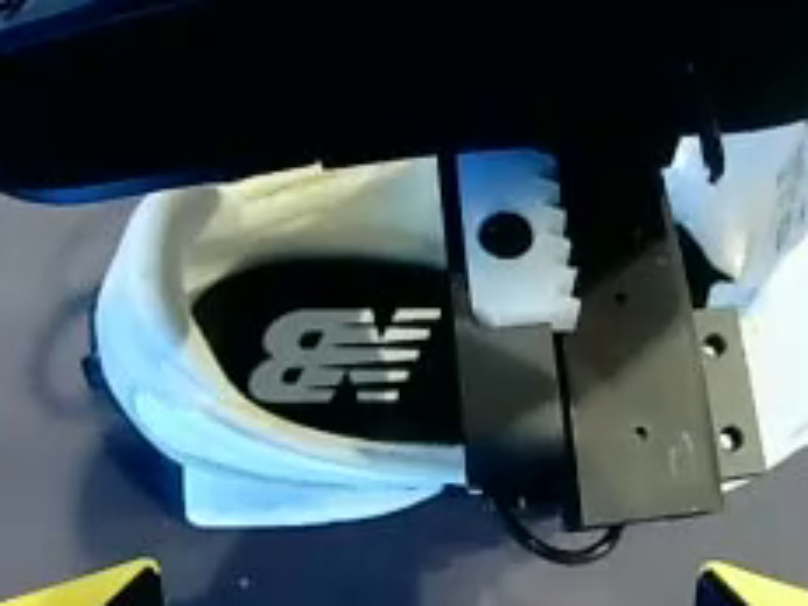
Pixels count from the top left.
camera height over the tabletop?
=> The camera is at 25.3cm.
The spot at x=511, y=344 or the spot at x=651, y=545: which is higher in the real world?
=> It's the spot at x=511, y=344.
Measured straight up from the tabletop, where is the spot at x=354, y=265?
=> It's 4.7cm up.
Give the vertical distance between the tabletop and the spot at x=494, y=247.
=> It's 18.7cm up.
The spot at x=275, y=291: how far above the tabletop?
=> It's 4.7cm up.
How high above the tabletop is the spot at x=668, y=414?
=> It's 18.5cm up.
